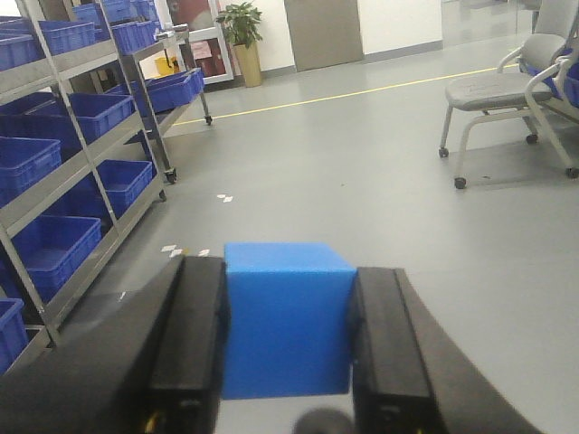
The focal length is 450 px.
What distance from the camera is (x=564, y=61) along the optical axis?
1.905m

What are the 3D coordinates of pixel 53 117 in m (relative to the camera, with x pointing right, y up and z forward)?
(-1.059, 0.378, 2.119)

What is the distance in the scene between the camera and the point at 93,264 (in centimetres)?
190.6

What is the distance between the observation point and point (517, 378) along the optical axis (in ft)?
3.893

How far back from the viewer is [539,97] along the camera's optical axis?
198.2cm

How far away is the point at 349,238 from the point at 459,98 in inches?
34.15

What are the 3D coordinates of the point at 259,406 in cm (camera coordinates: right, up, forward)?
(-5.9, -62.8, 134.6)

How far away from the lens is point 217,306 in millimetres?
92

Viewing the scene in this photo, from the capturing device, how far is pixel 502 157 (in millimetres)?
2287

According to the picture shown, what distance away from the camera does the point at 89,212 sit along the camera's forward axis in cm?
232.9

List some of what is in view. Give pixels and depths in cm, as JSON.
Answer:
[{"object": "blue block", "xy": [285, 325], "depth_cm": 10.6}]

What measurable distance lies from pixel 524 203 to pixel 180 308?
6.790 ft

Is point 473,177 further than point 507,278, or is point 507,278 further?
point 473,177

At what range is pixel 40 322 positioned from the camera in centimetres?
161.7

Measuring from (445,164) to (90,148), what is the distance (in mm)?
1776

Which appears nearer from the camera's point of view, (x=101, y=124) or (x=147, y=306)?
(x=147, y=306)

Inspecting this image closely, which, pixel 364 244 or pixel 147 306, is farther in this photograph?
pixel 364 244

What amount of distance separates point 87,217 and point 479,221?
1734mm
